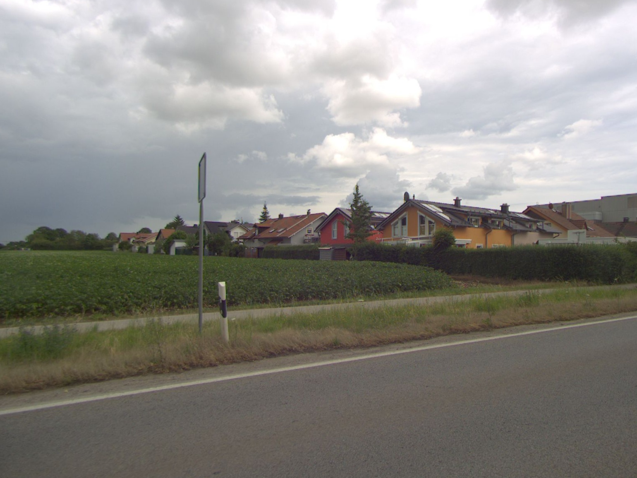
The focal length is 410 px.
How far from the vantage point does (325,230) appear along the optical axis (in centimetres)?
5098

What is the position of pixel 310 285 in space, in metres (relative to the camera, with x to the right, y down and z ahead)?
(-0.26, 1.60, 14.66)

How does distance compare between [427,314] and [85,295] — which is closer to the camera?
[427,314]

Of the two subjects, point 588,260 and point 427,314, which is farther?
point 588,260

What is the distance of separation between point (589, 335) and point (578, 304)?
11.2ft

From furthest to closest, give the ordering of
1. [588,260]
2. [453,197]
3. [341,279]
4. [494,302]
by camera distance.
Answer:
1. [453,197]
2. [588,260]
3. [341,279]
4. [494,302]

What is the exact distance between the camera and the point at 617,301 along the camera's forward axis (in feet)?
33.5

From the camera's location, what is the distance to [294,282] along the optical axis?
14.7 meters

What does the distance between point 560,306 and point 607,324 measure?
137 cm

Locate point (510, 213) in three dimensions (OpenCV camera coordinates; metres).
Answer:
(21.80, -2.82, 45.14)

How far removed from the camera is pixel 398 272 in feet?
57.6

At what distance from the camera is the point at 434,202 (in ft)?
131

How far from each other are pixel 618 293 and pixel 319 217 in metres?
52.1

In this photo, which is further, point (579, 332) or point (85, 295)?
point (85, 295)

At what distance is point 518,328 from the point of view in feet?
24.2

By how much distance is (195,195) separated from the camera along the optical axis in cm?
668

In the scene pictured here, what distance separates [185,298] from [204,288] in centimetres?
143

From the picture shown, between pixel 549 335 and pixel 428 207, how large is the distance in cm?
3125

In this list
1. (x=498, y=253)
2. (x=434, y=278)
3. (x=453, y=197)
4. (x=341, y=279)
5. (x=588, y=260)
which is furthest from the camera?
(x=453, y=197)

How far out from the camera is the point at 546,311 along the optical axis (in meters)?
8.81

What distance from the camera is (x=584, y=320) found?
8270 millimetres

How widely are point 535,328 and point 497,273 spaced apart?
19.7m

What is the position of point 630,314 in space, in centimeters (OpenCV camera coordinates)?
(708, 164, 890)
